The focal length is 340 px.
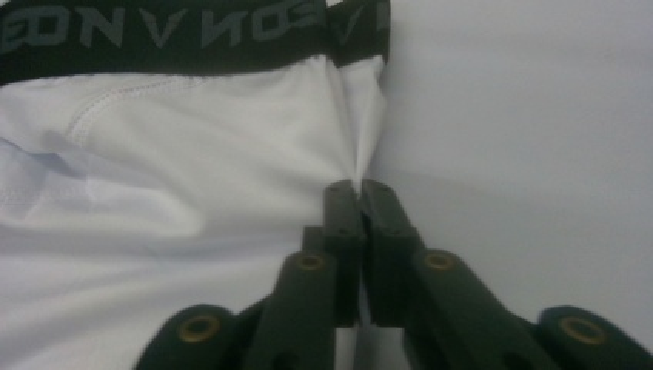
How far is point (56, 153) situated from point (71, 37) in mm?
43

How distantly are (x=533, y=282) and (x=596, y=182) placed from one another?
0.139 ft

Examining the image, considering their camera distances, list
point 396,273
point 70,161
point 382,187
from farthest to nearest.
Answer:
1. point 70,161
2. point 382,187
3. point 396,273

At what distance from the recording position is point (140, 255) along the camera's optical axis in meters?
0.11

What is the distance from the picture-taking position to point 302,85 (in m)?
0.12

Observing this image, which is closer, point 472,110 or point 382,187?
point 382,187

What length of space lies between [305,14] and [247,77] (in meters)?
0.03

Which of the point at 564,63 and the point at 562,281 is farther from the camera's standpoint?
the point at 564,63

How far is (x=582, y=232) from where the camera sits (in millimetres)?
111

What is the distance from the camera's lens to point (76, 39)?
101mm

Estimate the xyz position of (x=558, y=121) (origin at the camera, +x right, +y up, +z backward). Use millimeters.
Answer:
(87, 24, -124)

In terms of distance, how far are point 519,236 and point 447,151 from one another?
0.04m

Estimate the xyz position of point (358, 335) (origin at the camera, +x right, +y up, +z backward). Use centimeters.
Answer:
(0.9, -4.1, -9.3)

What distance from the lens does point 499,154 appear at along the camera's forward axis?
123mm

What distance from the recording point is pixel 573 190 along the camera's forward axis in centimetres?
11.5

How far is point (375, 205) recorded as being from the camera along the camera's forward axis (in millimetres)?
87

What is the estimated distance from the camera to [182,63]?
0.11 meters

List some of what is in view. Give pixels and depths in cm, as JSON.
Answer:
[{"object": "white fabric", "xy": [193, 153], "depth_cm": 11.2}, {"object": "waistband", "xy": [184, 34], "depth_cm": 10.9}]
